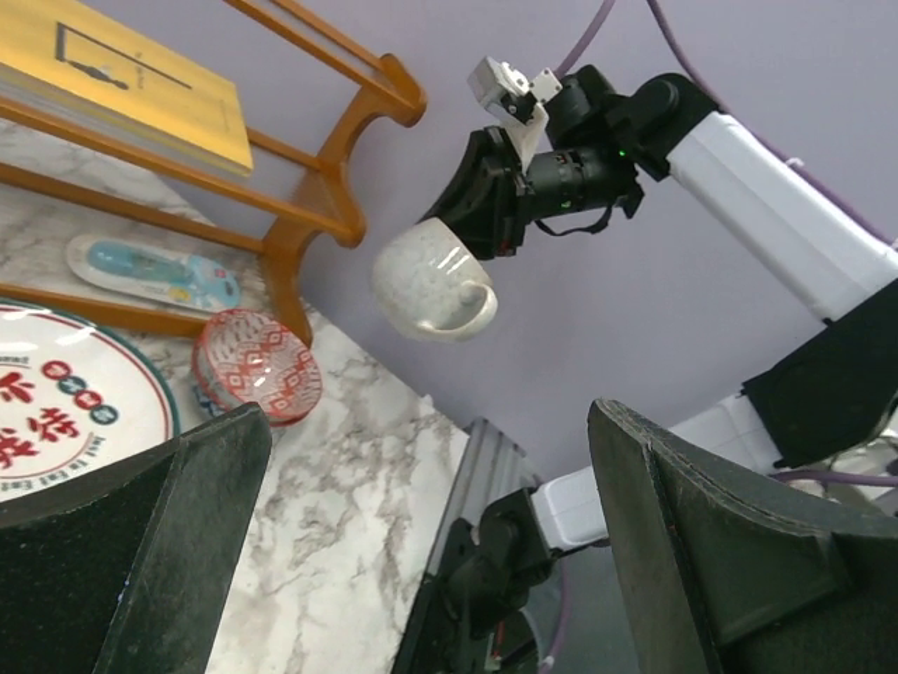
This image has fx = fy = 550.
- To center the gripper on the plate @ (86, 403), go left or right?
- left
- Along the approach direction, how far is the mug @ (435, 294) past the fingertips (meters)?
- approx. 0.229m
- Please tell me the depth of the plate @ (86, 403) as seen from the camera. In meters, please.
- approx. 0.402m
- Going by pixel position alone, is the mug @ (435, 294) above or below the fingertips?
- above
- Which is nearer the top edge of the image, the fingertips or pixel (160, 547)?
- the fingertips
